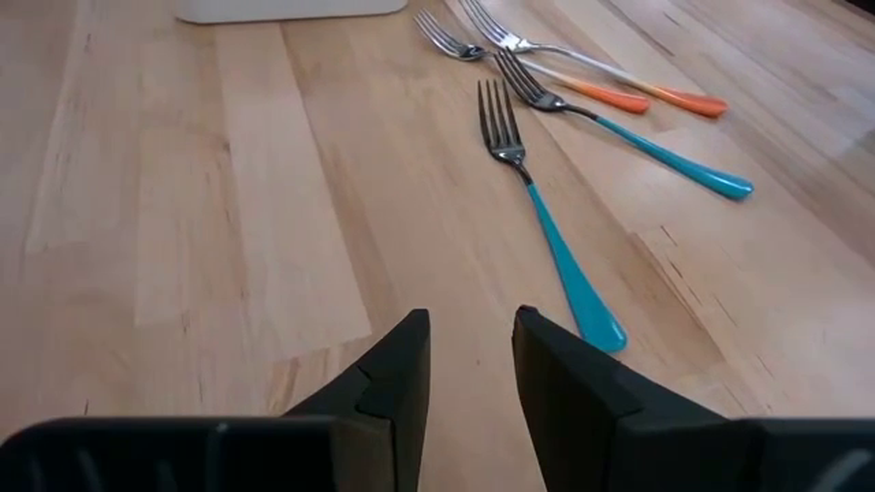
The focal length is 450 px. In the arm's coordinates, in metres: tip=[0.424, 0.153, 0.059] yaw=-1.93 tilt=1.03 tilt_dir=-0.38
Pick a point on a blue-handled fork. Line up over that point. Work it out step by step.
Blue-handled fork: at (565, 260)
Going straight down, the gripper lands at: (455, 419)
Gap right in the image ≈ 0.054 m
Gap up in the image ≈ 0.076 m
Image right, in the arm's axes = (cos(yaw), sin(yaw)) = (cos(-1.93), sin(-1.93)) = (-0.352, -0.936)
Image up, in the arm's axes = (-sin(yaw), cos(yaw)) = (0.936, -0.352)
Move = gap right · image right + gap up · image up = 0.054 · (-0.352, -0.936) + 0.076 · (0.936, -0.352) = (0.052, -0.077) m
Goal = tip + move = (0.424, 0.153) + (0.052, -0.077) = (0.476, 0.076) m
Length of the move = √(0.052² + (-0.077)²) = 0.093 m
Already lined up (within 0.02 m)? 0.093 ≥ 0.02, so no
